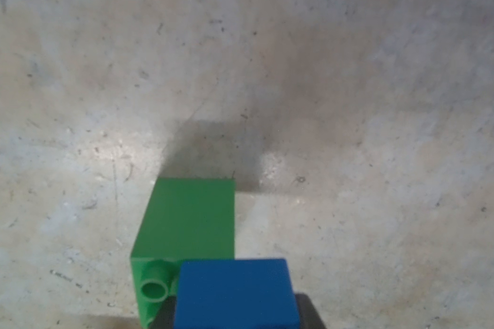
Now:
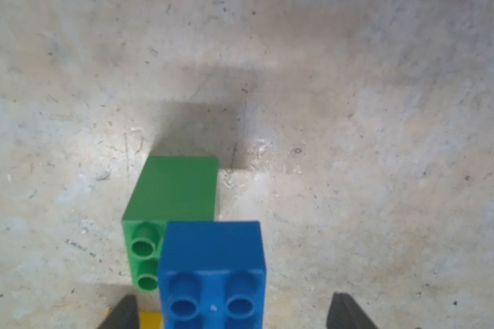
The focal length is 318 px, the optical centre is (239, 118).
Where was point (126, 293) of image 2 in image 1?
[115, 324]
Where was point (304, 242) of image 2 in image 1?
[306, 274]
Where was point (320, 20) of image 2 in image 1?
[328, 41]
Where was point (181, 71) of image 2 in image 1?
[174, 95]
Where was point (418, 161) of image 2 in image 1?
[431, 192]
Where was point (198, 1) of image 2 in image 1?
[194, 19]
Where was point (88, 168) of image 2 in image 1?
[73, 196]
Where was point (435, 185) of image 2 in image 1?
[449, 216]
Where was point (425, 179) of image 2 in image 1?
[438, 211]
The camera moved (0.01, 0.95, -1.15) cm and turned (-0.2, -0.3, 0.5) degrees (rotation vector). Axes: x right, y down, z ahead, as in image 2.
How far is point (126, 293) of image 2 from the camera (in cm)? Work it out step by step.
In image 1: (115, 324)
Lens distortion: small, but non-square pixels can throw off triangulation
Estimated depth ~ 18.3 cm
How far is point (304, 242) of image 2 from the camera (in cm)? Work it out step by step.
In image 1: (306, 274)
Lens distortion: small, but non-square pixels can throw off triangulation
Estimated depth ~ 16.6 cm
